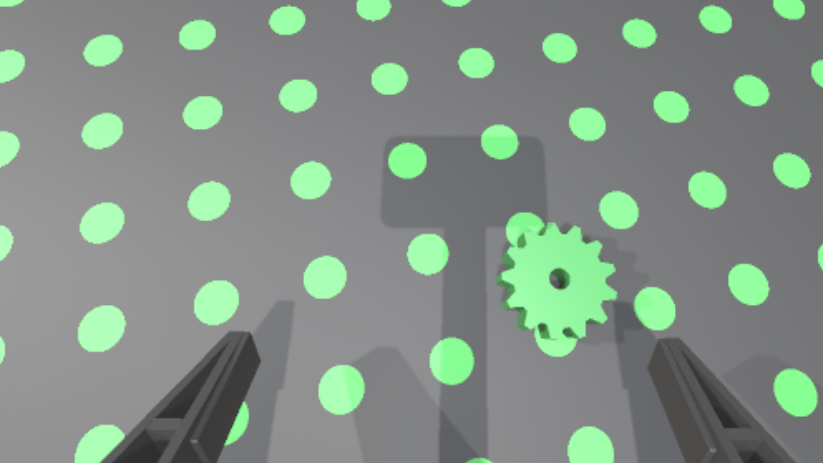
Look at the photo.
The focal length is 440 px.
> Is the fingertip distance to the gear seen at (569, 272) shorter than 3.4 centimeters?
Nope.
> What distance lies between the spot at (236, 228) and the tips of the gripper? Report lengths in centimeters.
9.3 centimeters.
> How much approach distance remains between the fingertips and the spot at (558, 334)? Report lengths in centimeters.
1.5 centimeters.
> Where is the spot at (558, 334) left-right relative to the gripper fingers, and how far? Report lengths in centimeters.
Right 3.3 centimeters.
